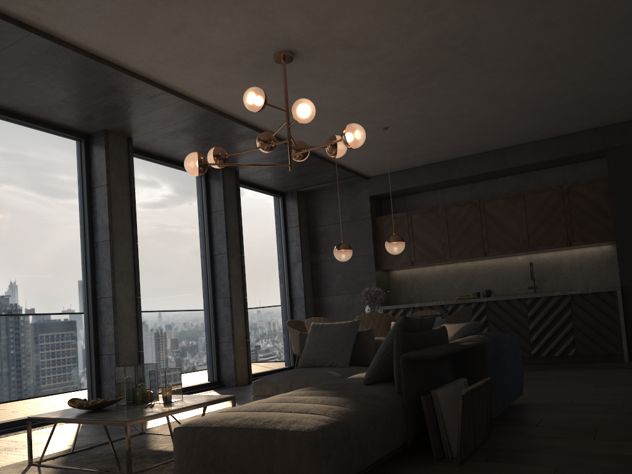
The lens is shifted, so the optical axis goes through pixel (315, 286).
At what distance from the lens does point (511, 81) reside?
18.0ft

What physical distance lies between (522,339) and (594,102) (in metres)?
3.11

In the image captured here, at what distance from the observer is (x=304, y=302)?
354 inches

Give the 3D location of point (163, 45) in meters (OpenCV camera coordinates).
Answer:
(-1.21, -1.92, 4.33)

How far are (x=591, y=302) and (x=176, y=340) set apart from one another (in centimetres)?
536

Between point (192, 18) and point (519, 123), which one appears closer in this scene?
point (192, 18)

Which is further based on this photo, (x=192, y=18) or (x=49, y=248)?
(x=49, y=248)

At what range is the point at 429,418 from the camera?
286 centimetres

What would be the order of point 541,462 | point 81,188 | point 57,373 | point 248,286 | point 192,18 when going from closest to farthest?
point 541,462 → point 192,18 → point 57,373 → point 81,188 → point 248,286

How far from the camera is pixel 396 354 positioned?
309 cm

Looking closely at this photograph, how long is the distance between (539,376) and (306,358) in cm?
288

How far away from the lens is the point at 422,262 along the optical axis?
27.8 feet

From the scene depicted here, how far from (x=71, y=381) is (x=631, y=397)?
203 inches

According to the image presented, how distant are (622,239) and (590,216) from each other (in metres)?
0.53

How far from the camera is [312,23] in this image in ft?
13.7

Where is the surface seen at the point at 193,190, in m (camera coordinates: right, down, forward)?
(-1.66, -1.31, 7.39)

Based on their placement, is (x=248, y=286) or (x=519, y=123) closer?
(x=519, y=123)

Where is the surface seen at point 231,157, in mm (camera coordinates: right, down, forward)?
(-1106, -1693, 7105)

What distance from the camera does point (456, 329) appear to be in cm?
413

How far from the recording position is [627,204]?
22.8 feet

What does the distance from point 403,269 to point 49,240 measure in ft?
17.8

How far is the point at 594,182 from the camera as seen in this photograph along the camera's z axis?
7278 millimetres

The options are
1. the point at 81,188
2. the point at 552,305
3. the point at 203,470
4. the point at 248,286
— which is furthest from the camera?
the point at 248,286
